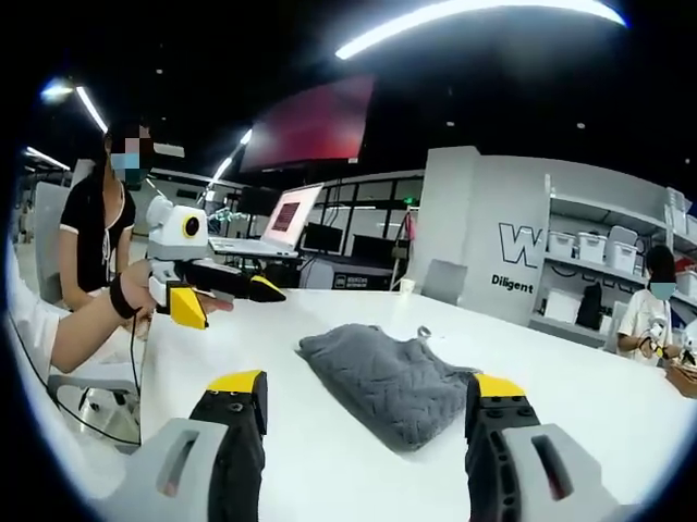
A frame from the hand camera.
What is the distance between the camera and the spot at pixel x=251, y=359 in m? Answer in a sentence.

The spot at pixel x=251, y=359 sits about 0.291 meters away.

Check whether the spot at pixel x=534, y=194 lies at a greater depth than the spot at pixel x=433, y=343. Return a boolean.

True

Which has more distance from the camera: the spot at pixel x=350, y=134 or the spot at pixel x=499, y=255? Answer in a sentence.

The spot at pixel x=499, y=255 is farther.

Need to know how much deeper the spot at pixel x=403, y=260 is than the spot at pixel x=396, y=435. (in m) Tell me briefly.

Roughly 2.741 meters farther from the camera.

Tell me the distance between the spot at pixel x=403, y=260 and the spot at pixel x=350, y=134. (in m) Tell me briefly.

Best guess: 2.406 meters.

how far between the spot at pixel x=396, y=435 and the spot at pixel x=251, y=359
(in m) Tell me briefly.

approx 0.225 meters

